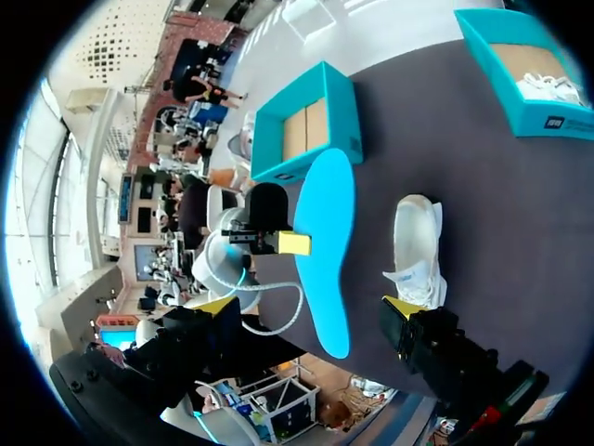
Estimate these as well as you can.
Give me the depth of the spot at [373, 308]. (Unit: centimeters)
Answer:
Looks like 46.6 cm.
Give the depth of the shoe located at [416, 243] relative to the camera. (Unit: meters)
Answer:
About 0.325 m from the camera.
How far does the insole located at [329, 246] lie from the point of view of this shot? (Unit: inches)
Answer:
The camera is 7.7 in from the insole located at [329, 246].
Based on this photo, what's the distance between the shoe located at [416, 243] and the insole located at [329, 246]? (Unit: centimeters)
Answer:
That's roughly 22.0 cm.
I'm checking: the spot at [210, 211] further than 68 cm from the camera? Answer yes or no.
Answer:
Yes
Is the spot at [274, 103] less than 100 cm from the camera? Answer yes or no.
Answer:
Yes
